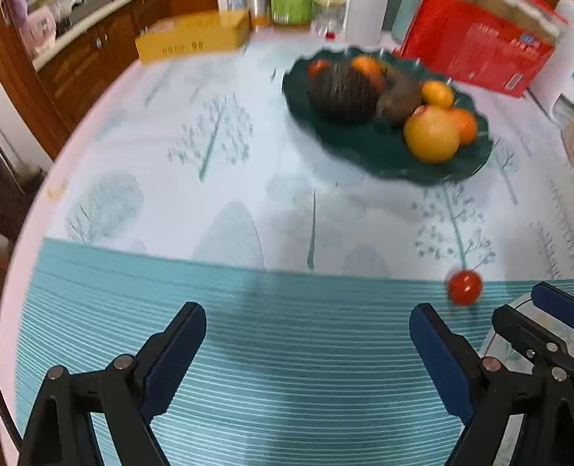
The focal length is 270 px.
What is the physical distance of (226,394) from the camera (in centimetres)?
14.8

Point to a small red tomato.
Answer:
[463,286]

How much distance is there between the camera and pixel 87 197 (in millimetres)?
219

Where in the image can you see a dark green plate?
(439, 167)

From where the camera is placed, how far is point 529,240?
0.193 meters

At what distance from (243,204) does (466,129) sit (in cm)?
22.4

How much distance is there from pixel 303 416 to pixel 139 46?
52.0cm

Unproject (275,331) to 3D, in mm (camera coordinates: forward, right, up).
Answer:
(167, -8, -63)

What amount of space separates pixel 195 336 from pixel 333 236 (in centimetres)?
12.6

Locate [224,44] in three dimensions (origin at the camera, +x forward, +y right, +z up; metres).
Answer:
(0.331, -0.099, 0.283)

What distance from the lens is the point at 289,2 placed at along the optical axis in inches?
12.52

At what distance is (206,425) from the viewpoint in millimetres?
137

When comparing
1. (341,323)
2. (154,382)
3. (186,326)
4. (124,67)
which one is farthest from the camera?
(124,67)

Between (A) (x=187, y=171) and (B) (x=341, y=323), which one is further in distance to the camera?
(A) (x=187, y=171)

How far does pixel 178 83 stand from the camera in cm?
30.2

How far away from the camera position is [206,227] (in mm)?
202

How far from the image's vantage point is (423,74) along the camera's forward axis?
28.6cm

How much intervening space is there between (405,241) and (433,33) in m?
0.302

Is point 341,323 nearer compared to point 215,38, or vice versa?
point 341,323
